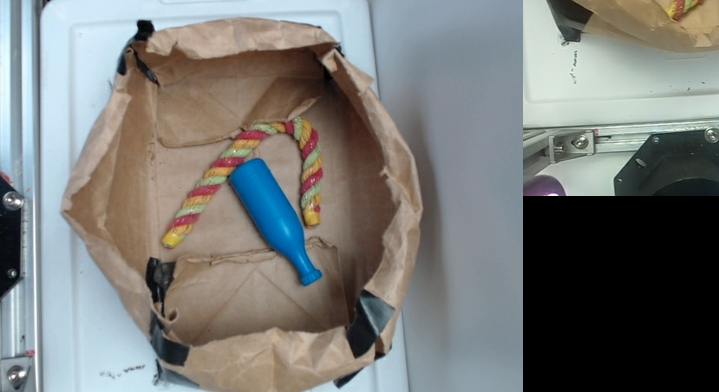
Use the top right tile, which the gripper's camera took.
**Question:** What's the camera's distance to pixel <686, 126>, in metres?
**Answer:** 0.267 m or so.

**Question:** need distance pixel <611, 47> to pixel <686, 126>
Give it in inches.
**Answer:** That's roughly 4.7 in.

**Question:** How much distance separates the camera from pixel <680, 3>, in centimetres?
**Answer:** 26.1 cm, roughly.

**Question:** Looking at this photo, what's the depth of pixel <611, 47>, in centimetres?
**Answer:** 28.4 cm.

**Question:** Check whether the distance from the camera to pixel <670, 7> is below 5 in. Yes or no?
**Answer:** no

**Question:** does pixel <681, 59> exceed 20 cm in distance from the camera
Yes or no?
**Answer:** yes

